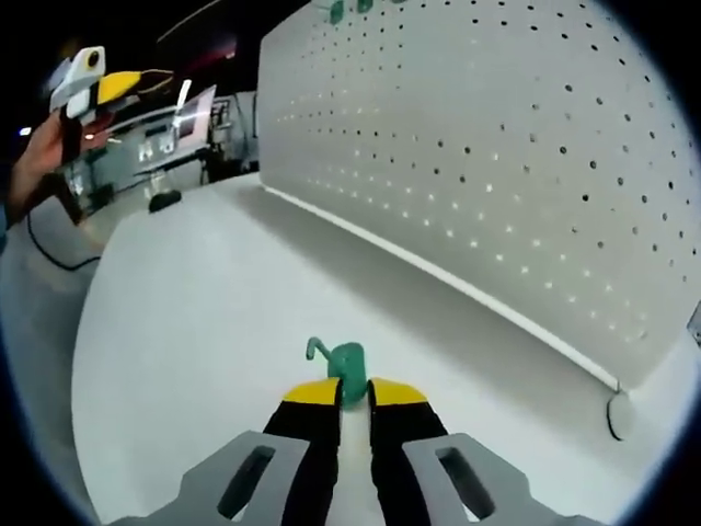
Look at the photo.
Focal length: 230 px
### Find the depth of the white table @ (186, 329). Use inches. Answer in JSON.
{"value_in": 5.9}

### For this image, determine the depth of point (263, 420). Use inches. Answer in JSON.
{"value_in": 4.1}

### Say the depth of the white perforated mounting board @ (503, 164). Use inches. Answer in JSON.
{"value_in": 5.4}

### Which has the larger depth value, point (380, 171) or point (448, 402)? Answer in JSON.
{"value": "point (380, 171)"}

